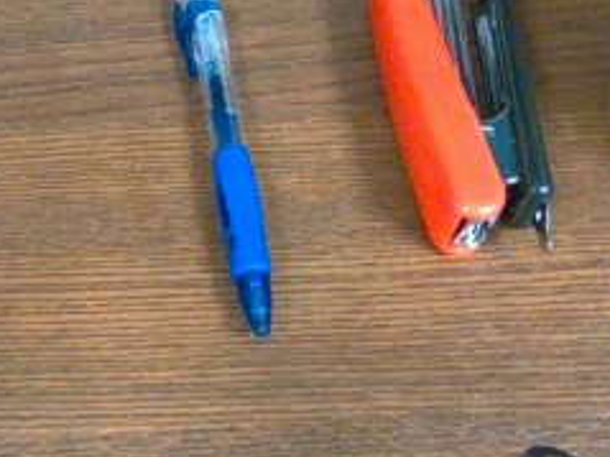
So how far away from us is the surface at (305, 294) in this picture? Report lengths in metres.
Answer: 0.23
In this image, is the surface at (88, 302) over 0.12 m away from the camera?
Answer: yep
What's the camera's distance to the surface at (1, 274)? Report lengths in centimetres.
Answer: 22
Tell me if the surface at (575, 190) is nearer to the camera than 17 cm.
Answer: nope
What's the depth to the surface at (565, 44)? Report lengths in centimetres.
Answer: 29
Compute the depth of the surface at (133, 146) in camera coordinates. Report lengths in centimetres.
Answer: 25
